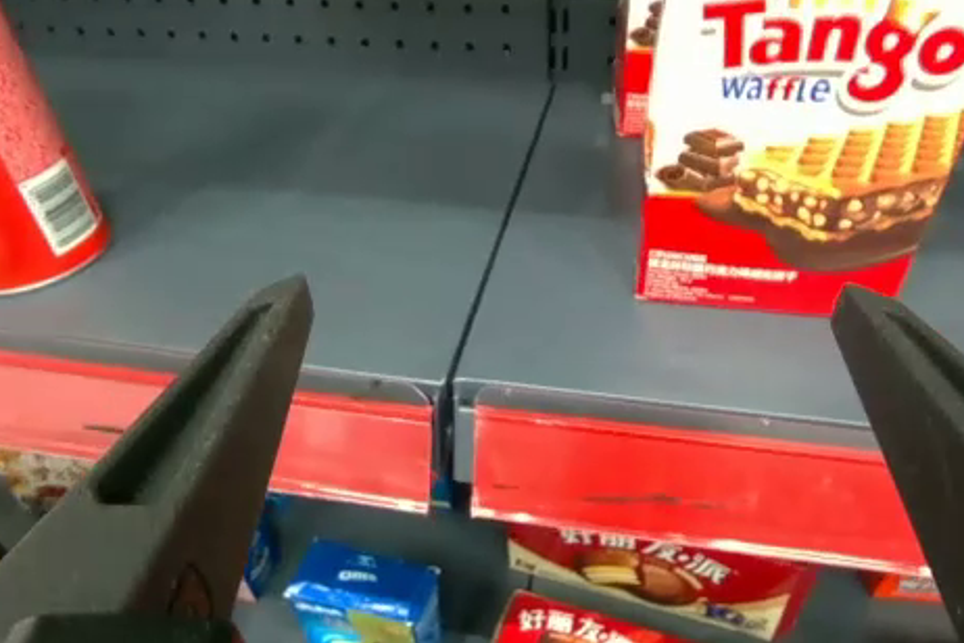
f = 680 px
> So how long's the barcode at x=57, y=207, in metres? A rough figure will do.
0.03 metres
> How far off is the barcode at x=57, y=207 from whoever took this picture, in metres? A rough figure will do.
0.29 metres
